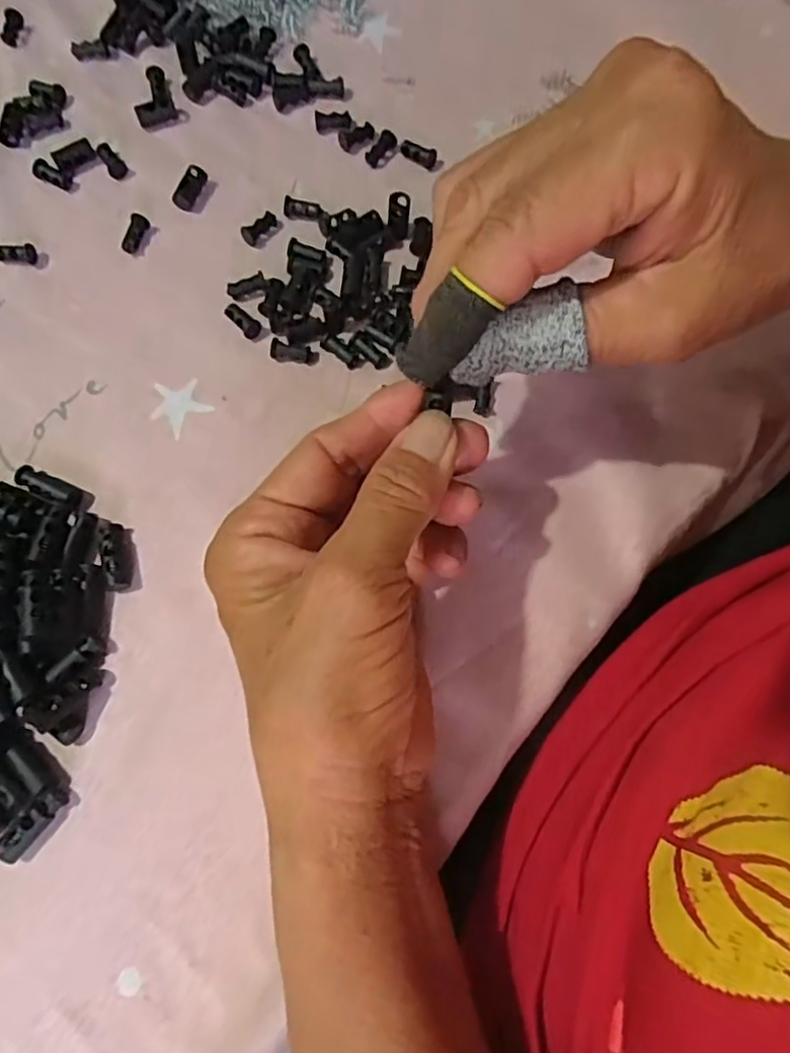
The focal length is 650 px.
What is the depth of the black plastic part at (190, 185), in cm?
29.0
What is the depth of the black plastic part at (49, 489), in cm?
25.0
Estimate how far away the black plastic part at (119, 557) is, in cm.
24.2
